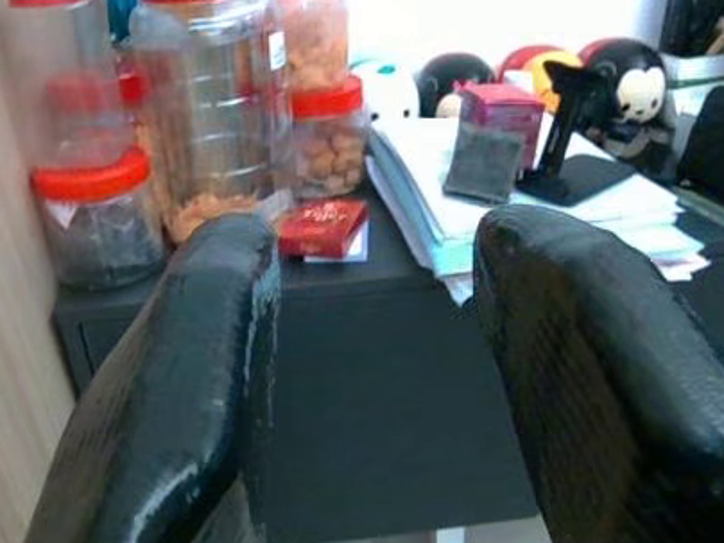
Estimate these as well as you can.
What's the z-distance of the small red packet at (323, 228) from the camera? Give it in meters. roughly 0.692 meters
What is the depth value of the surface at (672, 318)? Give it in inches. roughly 2.6 inches
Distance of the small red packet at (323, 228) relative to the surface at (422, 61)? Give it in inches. roughly 14.8 inches
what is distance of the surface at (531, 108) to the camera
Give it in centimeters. roughly 70.9 centimeters
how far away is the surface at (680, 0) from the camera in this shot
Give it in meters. roughly 0.950 meters
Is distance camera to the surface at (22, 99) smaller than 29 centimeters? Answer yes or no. no
